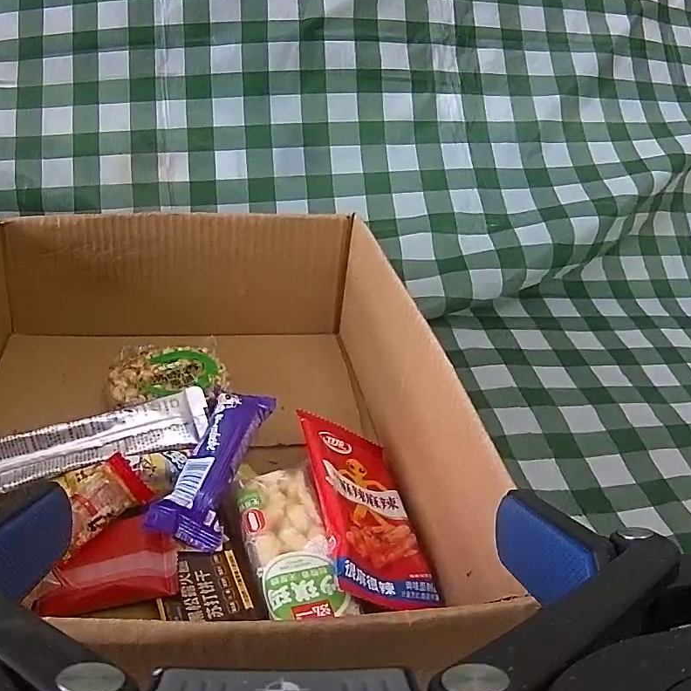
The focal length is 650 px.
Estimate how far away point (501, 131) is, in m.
0.678
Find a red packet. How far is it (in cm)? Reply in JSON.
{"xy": [112, 569], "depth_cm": 29.0}
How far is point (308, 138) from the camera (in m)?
0.677
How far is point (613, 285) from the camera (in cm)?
66.8
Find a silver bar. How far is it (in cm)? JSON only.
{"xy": [73, 447], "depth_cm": 35.4}
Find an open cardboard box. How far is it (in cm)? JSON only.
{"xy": [413, 346], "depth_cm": 34.7}
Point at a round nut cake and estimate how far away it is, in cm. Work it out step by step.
Position in the image: (169, 368)
Edge pixels: (107, 380), (221, 363)
Span in pixels = sqrt((221 - 107)^2 + (380 - 363)^2) = 115 px
Real span ≈ 7.6 cm
Depth = focal length * real span / span in pixels = 650 * 7.6 / 115 = 43.0 cm
